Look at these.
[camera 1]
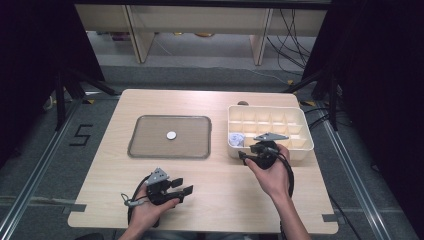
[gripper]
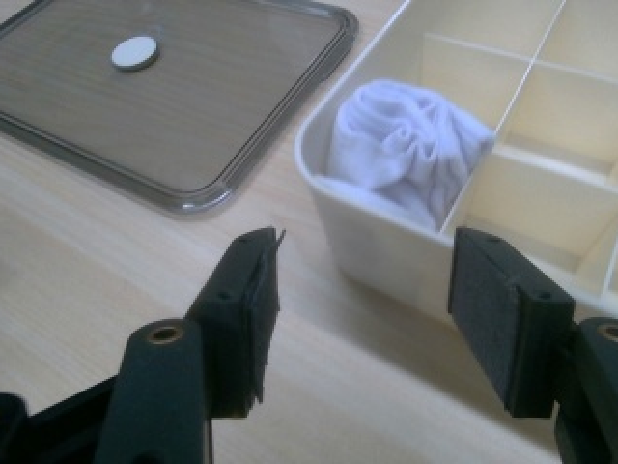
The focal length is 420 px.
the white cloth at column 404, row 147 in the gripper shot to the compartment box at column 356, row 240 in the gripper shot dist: 1.6 in
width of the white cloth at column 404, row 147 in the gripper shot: 2.2 in
